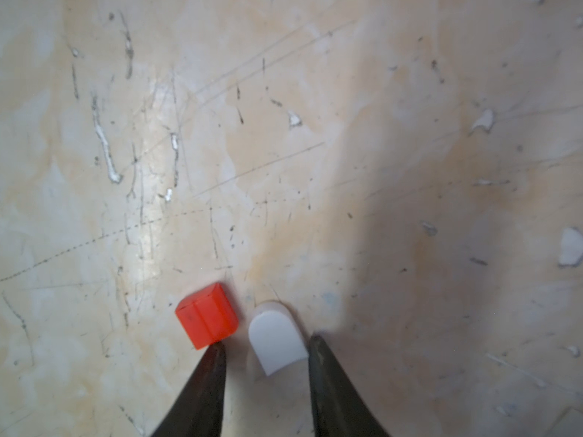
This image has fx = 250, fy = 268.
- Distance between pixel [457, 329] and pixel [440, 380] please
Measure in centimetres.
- 2.2 cm
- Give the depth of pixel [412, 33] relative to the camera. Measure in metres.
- 0.079 m
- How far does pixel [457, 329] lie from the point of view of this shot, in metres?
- 0.103 m
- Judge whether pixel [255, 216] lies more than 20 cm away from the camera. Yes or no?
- No
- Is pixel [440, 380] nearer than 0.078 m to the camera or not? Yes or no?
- No
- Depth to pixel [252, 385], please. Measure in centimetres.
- 10.1 cm
